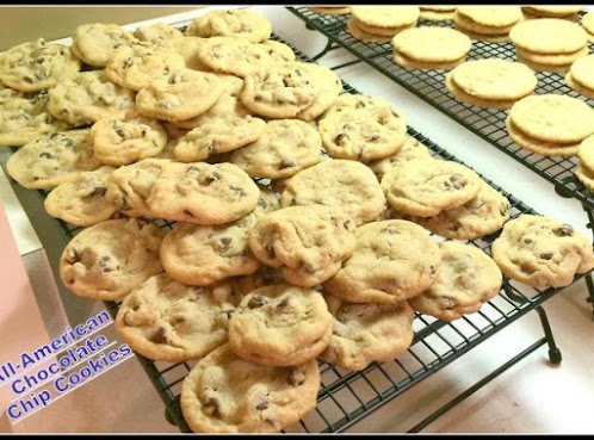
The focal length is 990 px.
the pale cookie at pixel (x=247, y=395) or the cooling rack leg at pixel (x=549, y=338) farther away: the cooling rack leg
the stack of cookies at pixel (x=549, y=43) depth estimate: 80.3 cm
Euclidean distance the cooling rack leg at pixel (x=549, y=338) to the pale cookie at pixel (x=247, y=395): 25.0 cm
